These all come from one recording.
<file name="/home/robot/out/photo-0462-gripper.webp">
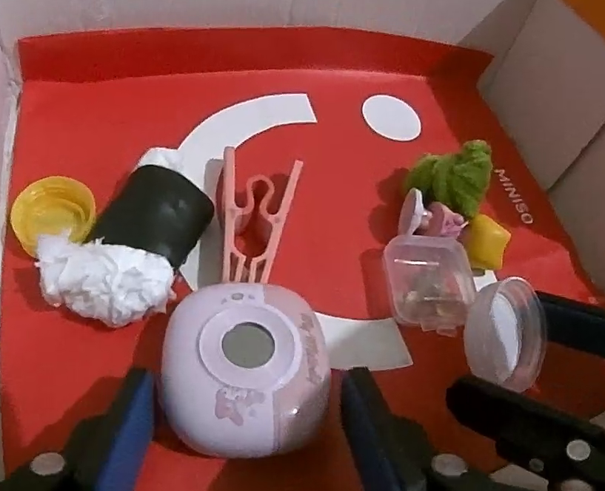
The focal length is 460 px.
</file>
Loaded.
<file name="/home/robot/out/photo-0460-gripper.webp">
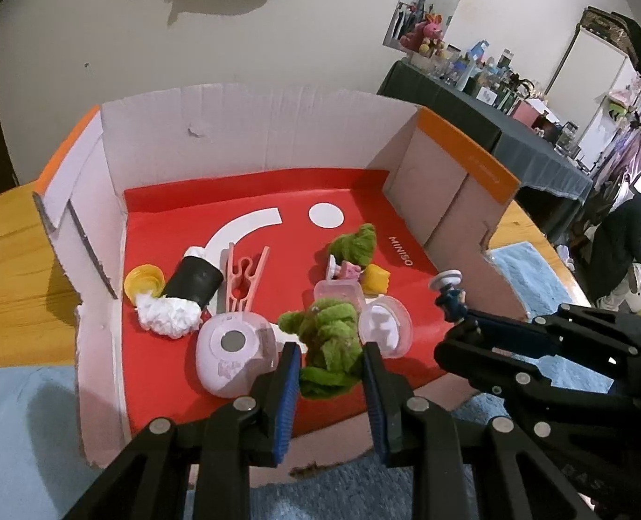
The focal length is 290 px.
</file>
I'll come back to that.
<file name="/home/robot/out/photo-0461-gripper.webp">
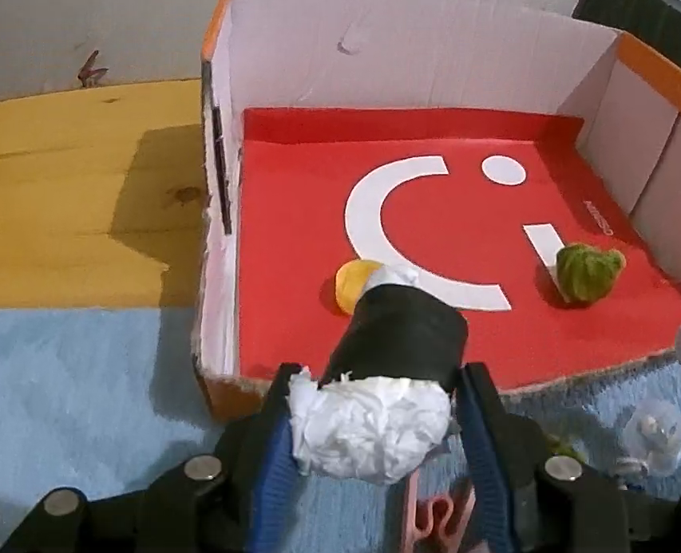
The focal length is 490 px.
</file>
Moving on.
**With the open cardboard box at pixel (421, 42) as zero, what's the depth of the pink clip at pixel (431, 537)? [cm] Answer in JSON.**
{"result_cm": -12.5}

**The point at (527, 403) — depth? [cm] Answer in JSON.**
{"result_cm": 20.7}

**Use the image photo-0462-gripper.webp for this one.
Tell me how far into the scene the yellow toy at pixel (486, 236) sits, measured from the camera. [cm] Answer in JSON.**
{"result_cm": 17.3}

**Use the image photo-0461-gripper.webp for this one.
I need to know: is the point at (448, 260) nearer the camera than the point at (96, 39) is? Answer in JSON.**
{"result": true}

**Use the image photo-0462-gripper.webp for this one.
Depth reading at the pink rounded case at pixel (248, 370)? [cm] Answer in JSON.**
{"result_cm": 10.3}

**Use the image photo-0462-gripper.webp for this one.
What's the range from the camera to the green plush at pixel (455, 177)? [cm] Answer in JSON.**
{"result_cm": 17.5}

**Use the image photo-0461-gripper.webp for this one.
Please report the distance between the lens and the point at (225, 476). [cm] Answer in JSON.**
{"result_cm": 8.0}

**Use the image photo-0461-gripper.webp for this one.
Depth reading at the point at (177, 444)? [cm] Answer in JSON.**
{"result_cm": 18.7}

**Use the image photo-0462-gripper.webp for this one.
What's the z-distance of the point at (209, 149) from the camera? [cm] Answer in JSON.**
{"result_cm": 17.9}

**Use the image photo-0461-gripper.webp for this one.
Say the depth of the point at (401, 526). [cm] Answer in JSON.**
{"result_cm": 16.5}

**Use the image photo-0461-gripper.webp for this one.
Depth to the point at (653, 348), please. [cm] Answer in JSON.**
{"result_cm": 21.8}

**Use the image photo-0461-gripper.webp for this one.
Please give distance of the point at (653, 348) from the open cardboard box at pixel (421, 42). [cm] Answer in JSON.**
{"result_cm": 23.2}

